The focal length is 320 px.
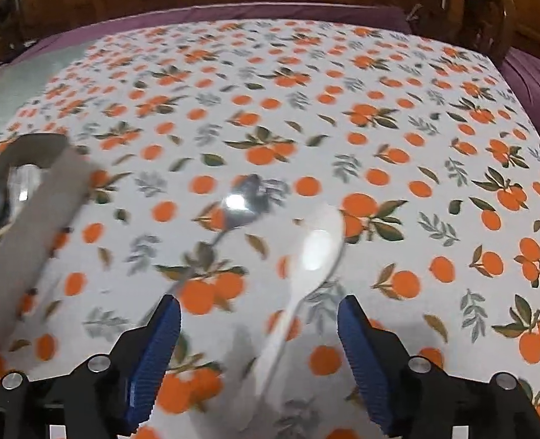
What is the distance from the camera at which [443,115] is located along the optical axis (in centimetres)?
31.5

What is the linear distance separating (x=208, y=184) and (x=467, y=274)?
0.22 meters

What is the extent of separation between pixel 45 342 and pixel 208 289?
0.456 feet

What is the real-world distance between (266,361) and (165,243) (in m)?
0.12

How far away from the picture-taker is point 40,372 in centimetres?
16.6

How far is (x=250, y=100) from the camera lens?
13.44 inches

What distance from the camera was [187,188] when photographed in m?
0.26

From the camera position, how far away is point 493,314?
7.00 inches

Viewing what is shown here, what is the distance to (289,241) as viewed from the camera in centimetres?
22.6

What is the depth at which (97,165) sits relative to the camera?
294 mm

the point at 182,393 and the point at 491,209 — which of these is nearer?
the point at 182,393

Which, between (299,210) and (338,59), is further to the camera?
(338,59)

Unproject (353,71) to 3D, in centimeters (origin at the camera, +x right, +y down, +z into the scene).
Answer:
(11.3, -19.7, 37.8)

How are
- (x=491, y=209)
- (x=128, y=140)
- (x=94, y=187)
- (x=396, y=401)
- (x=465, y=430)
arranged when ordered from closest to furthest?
(x=396, y=401), (x=465, y=430), (x=491, y=209), (x=94, y=187), (x=128, y=140)

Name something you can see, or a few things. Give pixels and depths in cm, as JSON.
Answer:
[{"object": "cloth", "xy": [440, 166], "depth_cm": 26.5}]

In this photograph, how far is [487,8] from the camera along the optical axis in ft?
1.62

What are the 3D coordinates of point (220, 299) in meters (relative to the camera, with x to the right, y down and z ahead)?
(-0.032, 0.053, 0.202)

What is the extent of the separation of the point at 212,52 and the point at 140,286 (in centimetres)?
38.5
